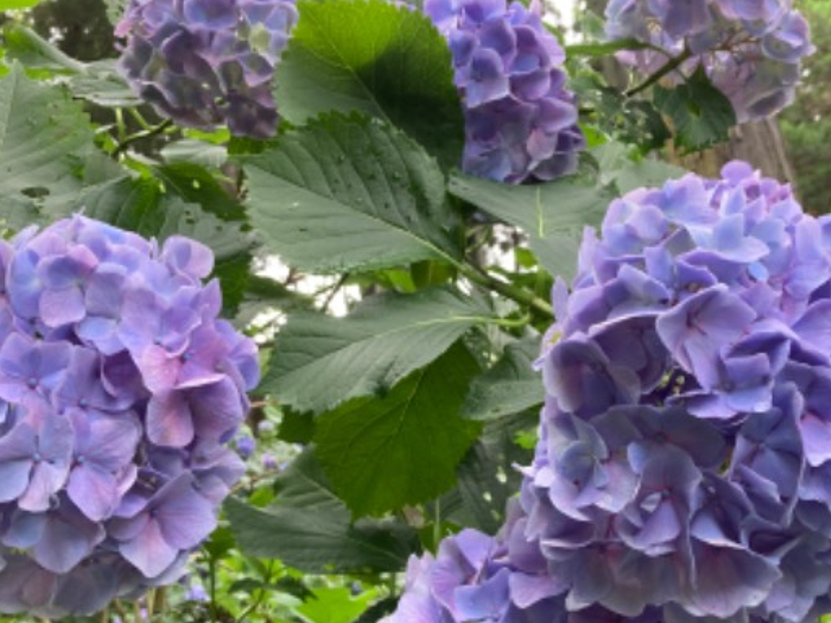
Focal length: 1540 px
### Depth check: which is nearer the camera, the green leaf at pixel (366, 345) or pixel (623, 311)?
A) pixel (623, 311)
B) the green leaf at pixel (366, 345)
A

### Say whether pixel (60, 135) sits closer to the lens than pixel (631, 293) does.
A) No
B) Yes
A

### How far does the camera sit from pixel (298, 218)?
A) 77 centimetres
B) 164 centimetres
A

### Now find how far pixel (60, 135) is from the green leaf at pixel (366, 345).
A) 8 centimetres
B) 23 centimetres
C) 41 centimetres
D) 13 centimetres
B

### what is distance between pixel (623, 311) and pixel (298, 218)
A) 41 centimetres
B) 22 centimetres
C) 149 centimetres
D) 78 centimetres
B

